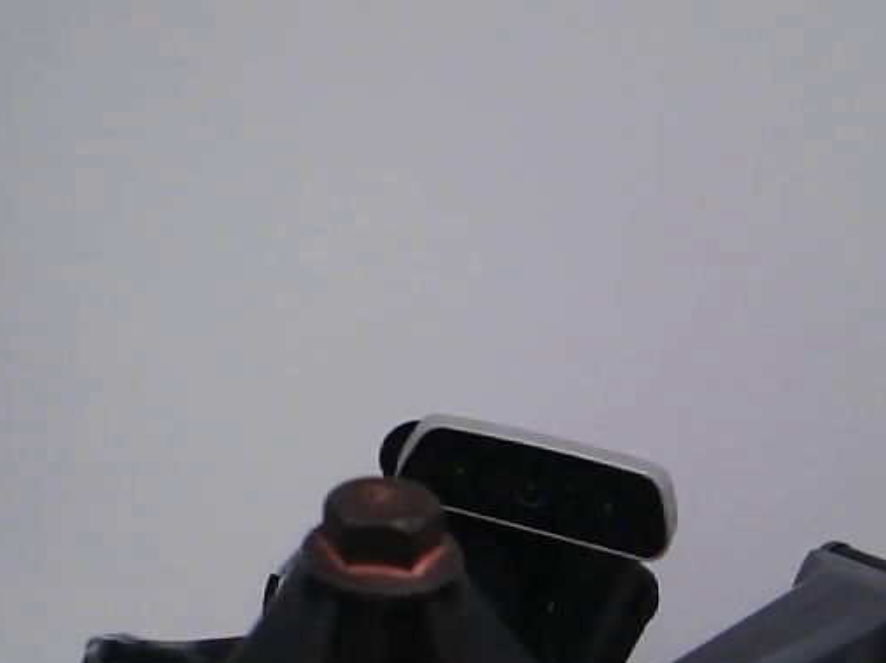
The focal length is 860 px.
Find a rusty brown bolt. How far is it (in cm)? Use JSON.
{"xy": [380, 520], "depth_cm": 10.5}
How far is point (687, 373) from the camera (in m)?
0.622
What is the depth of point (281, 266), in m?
0.654
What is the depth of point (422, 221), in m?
0.631
